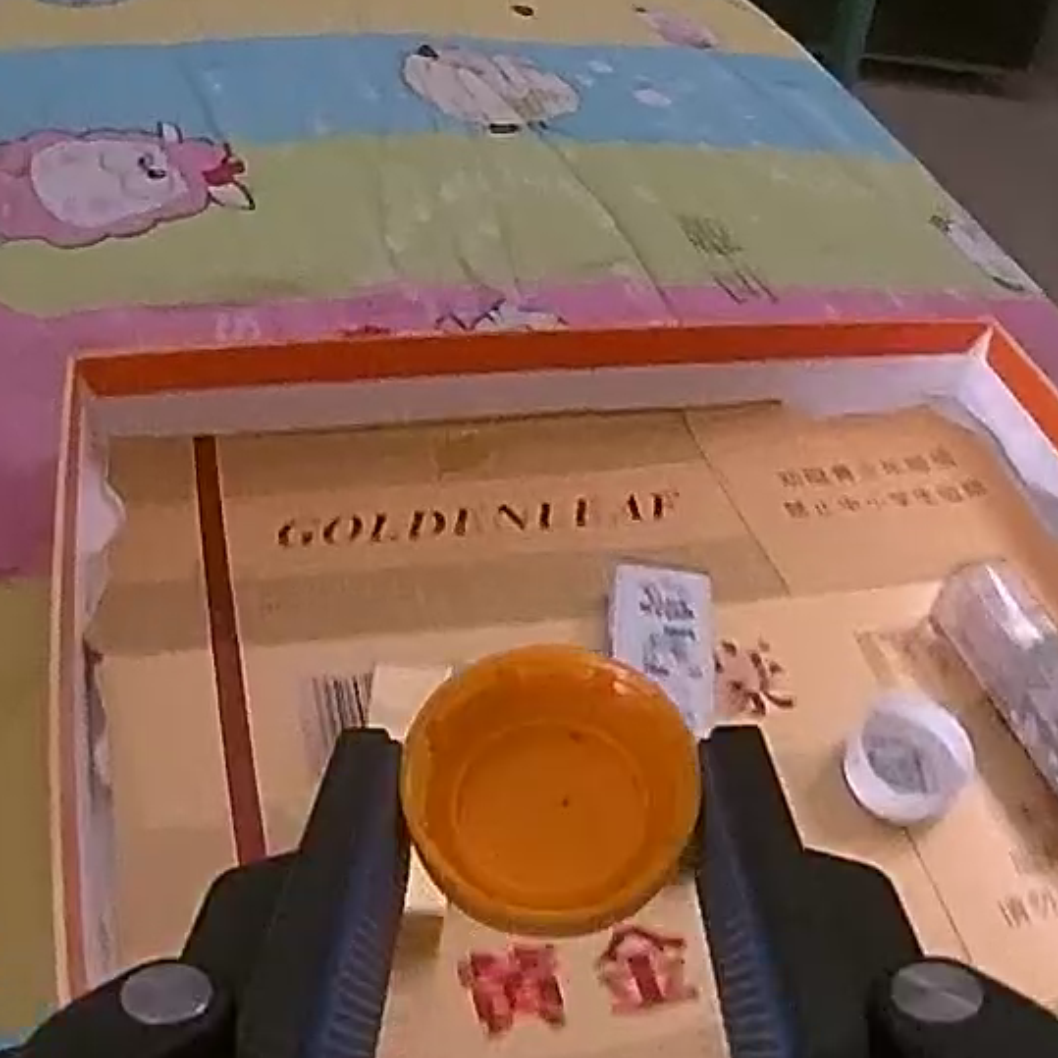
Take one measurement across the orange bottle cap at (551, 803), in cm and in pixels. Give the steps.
Real size ≈ 3.1 cm
Edges: (551, 644), (551, 939)
Size in pixels = 939 - 644 = 295 px
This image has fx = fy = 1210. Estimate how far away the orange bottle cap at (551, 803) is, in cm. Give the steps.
Depth = focal length * real size / size in pixels = 1210 * 3.1 / 295 = 12.7 cm
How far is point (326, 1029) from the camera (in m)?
0.075
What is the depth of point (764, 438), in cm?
37.8
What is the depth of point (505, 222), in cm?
46.3
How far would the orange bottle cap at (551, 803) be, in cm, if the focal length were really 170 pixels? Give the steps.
Depth = focal length * real size / size in pixels = 170 * 3.1 / 295 = 1.8 cm
